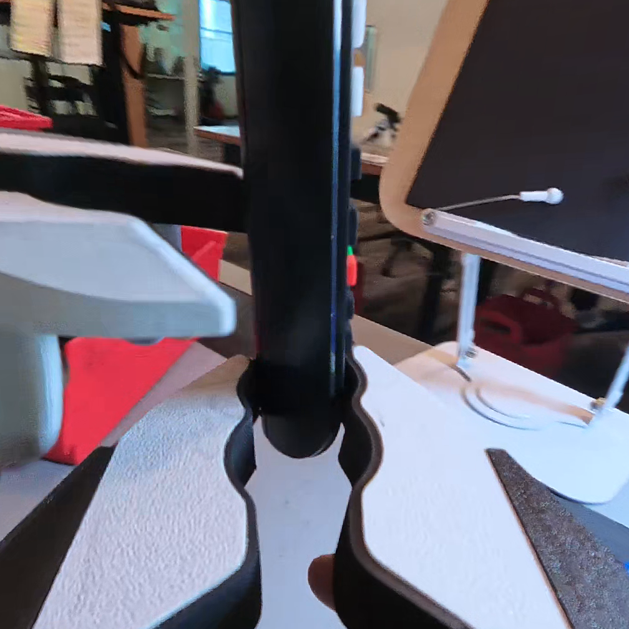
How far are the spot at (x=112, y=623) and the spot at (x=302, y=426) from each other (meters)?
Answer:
Best guess: 0.060 m.
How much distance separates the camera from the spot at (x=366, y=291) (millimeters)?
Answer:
About 2792 mm from the camera.
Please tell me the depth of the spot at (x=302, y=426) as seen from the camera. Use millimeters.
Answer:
Roughly 112 mm.
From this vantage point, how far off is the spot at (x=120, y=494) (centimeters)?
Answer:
Somewhere near 7.9 cm.
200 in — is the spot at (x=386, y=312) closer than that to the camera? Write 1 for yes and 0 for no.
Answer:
1
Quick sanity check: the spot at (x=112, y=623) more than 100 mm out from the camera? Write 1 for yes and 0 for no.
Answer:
0
